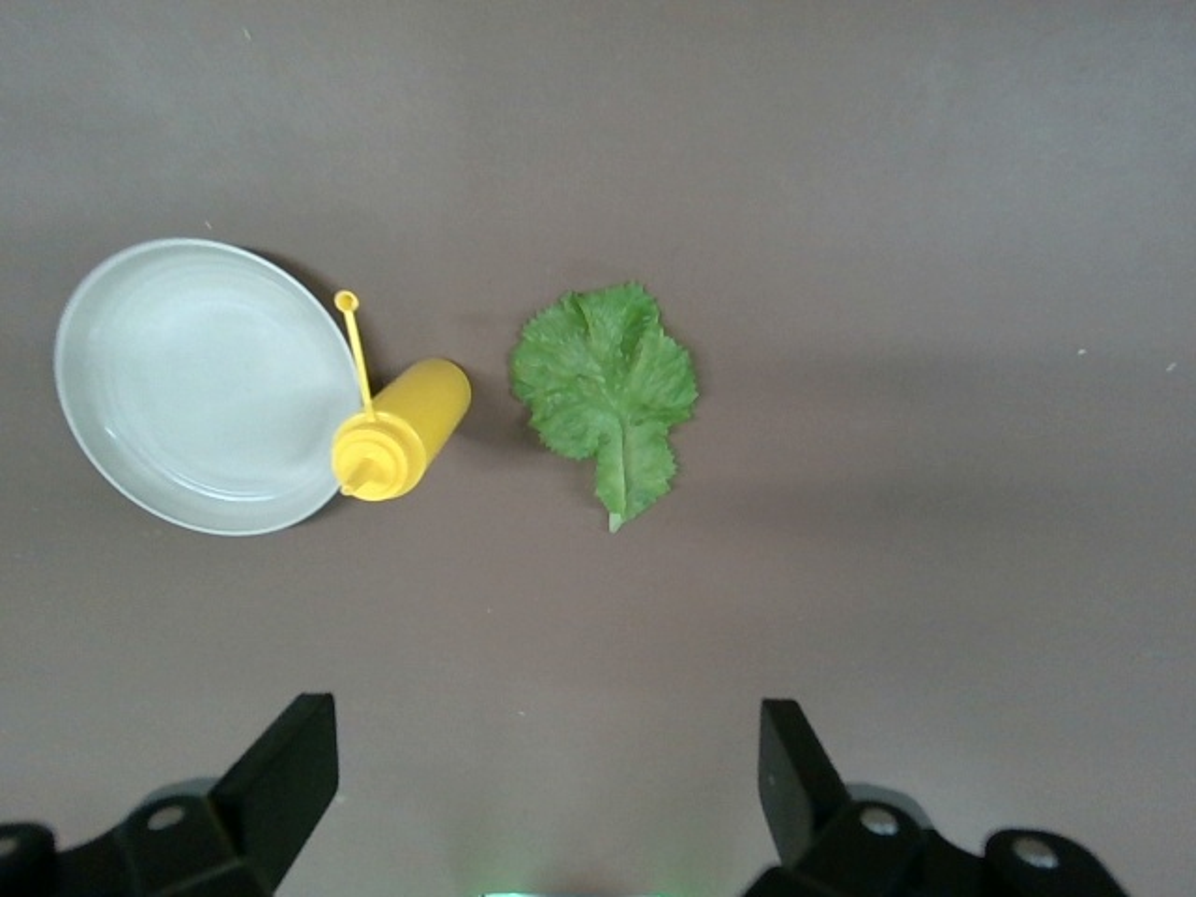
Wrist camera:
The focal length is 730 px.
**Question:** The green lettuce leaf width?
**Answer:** Close to 110 millimetres.

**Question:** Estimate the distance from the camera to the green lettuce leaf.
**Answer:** The green lettuce leaf sits about 470 millimetres away.

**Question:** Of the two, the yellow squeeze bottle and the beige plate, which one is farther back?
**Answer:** The farther one is the beige plate.

